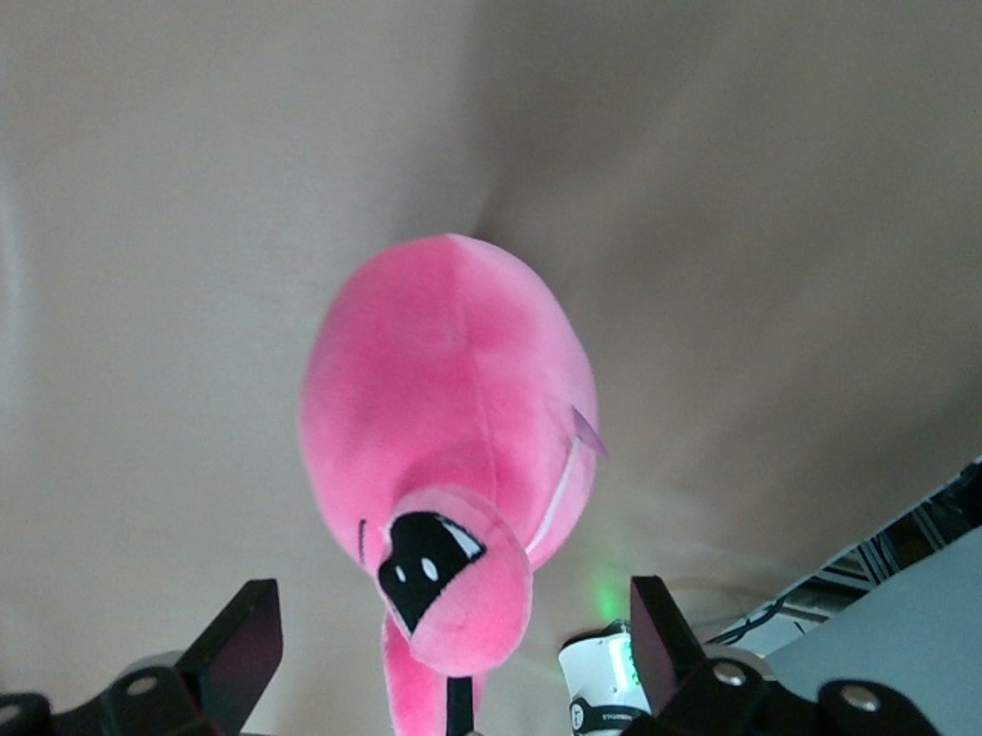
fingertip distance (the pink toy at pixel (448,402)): 3.2 in
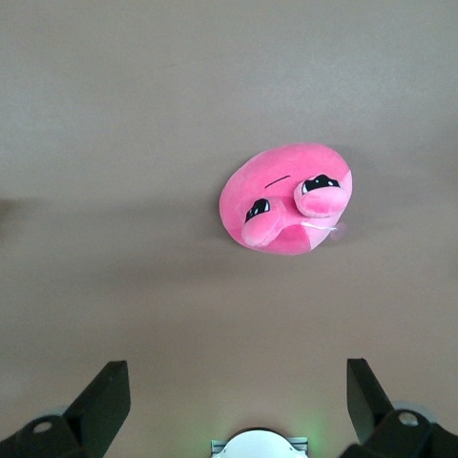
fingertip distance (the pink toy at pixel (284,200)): 11.5 in
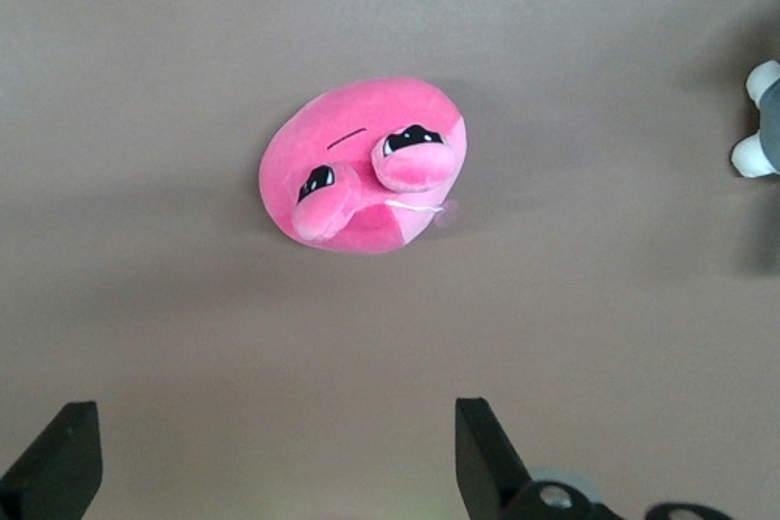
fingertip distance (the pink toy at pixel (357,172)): 12.0 in
